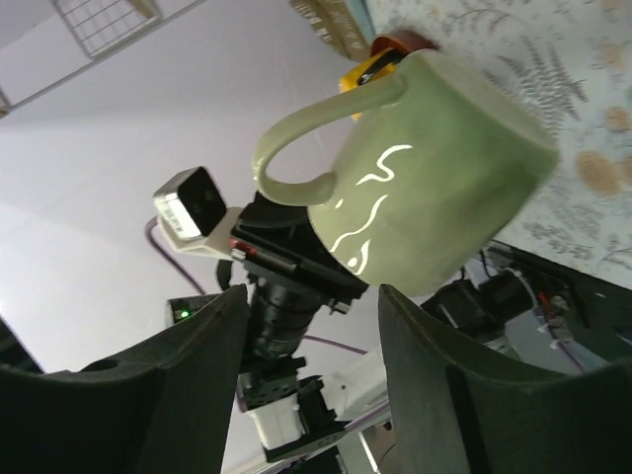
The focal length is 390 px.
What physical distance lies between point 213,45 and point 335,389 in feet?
2.179

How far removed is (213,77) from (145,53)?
0.454 ft

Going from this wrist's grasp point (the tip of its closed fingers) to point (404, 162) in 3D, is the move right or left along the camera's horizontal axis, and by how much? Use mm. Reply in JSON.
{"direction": "right", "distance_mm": 37}

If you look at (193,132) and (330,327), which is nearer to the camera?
(193,132)

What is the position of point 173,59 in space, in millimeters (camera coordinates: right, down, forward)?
(-280, -355, 752)

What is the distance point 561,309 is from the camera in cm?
47.2

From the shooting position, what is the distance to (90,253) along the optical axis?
0.816 m

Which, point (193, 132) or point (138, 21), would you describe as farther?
point (193, 132)

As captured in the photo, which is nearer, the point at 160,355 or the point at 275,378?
the point at 160,355

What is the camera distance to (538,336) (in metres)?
0.609

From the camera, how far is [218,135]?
781mm

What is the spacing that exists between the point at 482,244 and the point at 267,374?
0.248 meters

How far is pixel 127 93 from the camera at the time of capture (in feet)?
2.498

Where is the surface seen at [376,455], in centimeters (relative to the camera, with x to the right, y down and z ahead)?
(16.7, 59.3, 106.5)

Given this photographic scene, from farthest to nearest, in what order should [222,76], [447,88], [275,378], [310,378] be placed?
[222,76] > [310,378] > [275,378] > [447,88]

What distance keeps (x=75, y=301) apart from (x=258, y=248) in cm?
75.9

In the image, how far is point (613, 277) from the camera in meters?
0.346

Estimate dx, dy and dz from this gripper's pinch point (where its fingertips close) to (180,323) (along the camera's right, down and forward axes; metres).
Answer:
(-0.034, 0.002, -0.049)

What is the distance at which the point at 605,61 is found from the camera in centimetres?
23.5

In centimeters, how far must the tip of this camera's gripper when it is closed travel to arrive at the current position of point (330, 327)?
73.7

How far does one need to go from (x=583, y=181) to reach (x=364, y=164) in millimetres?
247

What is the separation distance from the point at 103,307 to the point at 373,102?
0.866 metres

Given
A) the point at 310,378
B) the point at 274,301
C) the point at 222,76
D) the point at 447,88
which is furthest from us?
the point at 222,76

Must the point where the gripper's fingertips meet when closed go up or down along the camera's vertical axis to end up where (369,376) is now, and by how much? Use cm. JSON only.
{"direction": "down", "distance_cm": 17.1}

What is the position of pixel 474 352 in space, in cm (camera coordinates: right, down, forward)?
(3.4, 2.3, 8.2)

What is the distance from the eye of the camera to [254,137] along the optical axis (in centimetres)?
78.3

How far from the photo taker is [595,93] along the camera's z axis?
0.837 feet
